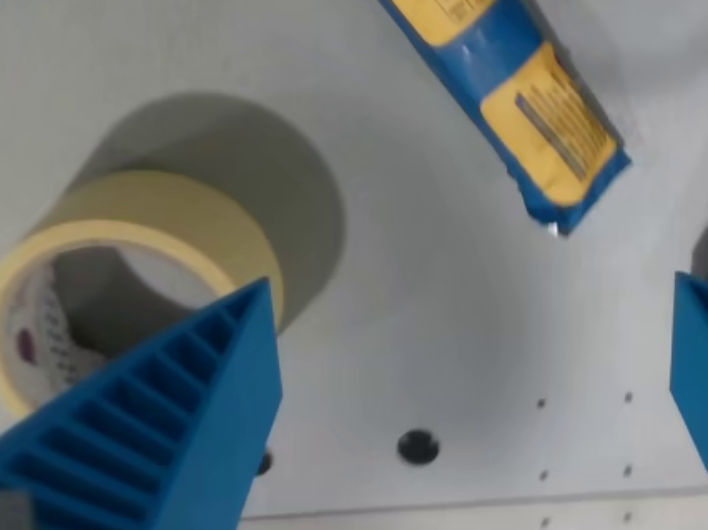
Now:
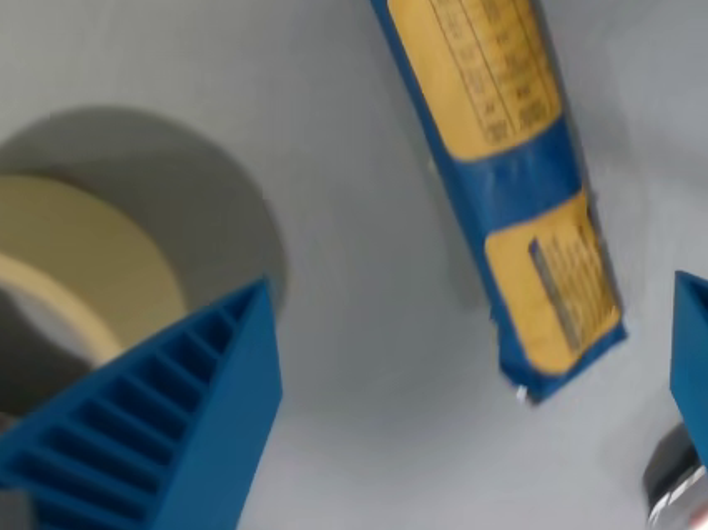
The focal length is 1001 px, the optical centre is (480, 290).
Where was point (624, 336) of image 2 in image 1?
[627, 162]
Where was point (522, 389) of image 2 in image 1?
[553, 226]
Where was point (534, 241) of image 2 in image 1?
[518, 94]
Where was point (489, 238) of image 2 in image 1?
[482, 104]
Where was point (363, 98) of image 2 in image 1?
[353, 27]
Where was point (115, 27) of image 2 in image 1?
[150, 31]
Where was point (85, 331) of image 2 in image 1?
[192, 264]
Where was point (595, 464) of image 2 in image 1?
[644, 285]
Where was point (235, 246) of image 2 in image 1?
[293, 183]
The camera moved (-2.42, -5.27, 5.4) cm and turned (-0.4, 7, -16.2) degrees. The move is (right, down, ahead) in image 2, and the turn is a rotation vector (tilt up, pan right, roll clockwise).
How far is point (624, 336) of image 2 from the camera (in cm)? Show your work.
Match in image 1: (627, 162)
Lens distortion: small
Without the rotation = (627, 162) rotated by (0.4, -7, 16.2) degrees = (536, 185)
Disparity in y = 185 - 336 = -151 px
Pixels from centre = 185 - 290 = -105 px
Depth = (focal length × move down - pixels from centre × move ahead) / disparity = (1001 × (-5.27) - (-105) × 5.4) / (-151) = (-5275.27 - (-567)) / (-151) = -4708.27 / (-151) = 31.2 cm
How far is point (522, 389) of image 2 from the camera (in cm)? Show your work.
Match in image 1: (553, 226)
Lens distortion: small
Without the rotation = (553, 226) rotated by (0.4, -7, 16.2) degrees = (448, 225)
Disparity in y = 225 - 389 = -164 px
Pixels from centre = 225 - 290 = -65 px
Depth = (focal length × move down - pixels from centre × move ahead) / disparity = (1001 × (-5.27) - (-65) × 5.4) / (-164) = (-5275.27 - (-351)) / (-164) = -4924.27 / (-164) = 30.0 cm
